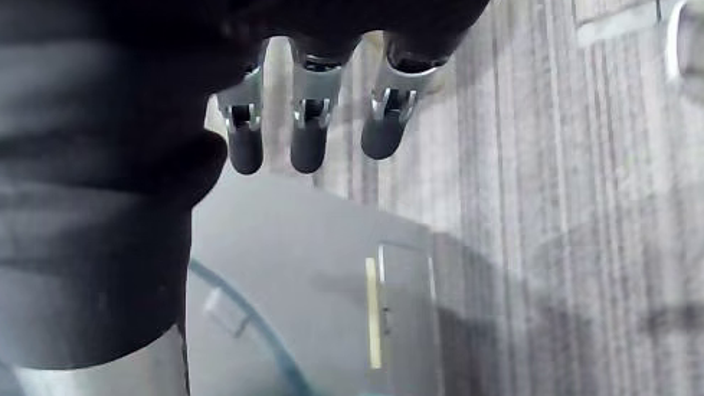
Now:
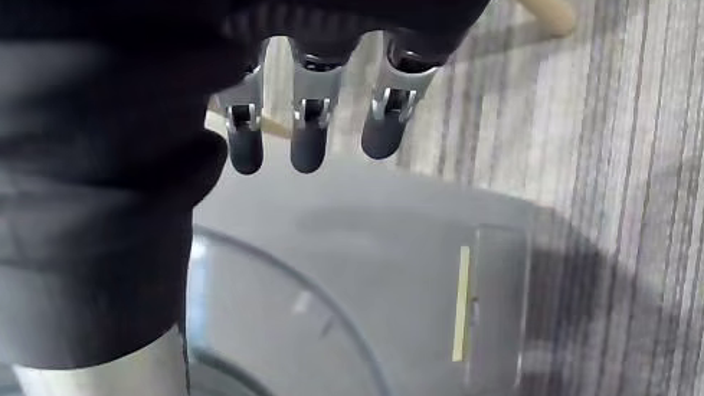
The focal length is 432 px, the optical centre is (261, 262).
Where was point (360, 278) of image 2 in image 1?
[272, 282]
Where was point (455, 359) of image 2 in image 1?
[375, 366]
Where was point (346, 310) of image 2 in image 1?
[260, 310]
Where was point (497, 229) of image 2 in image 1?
[403, 253]
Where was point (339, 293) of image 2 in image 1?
[251, 293]
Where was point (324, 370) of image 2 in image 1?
[241, 370]
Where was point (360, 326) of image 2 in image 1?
[276, 328]
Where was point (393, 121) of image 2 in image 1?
on the gripper
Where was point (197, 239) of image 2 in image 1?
hidden
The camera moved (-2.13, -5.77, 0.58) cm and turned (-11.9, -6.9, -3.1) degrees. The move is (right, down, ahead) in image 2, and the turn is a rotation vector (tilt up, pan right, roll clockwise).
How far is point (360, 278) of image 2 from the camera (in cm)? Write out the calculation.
Match in image 1: (272, 282)
Lens distortion: small
Without the rotation = (272, 282) rotated by (11.9, 6.9, 3.1) degrees = (326, 193)
Disparity in y = 193 - 278 = -85 px
Pixels from centre = 193 - 262 = -69 px
Depth = (focal length * move down - pixels from centre * move ahead) / disparity = (432 * (-5.77) - (-69) * 0.58) / (-85) = (-2492.64 - (-40.02)) / (-85) = -2452.62 / (-85) = 28.9 cm
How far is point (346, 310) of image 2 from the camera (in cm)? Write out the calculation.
Match in image 1: (260, 310)
Lens distortion: small
Without the rotation = (260, 310) rotated by (11.9, 6.9, 3.1) degrees = (312, 221)
Disparity in y = 221 - 310 = -89 px
Pixels from centre = 221 - 262 = -41 px
Depth = (focal length * move down - pixels from centre * move ahead) / disparity = (432 * (-5.77) - (-41) * 0.58) / (-89) = (-2492.64 - (-23.78)) / (-89) = -2468.86 / (-89) = 27.7 cm
